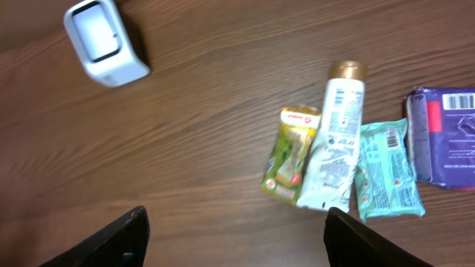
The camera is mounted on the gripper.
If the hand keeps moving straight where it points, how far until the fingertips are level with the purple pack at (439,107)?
approx. 200 millimeters
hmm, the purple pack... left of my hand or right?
right
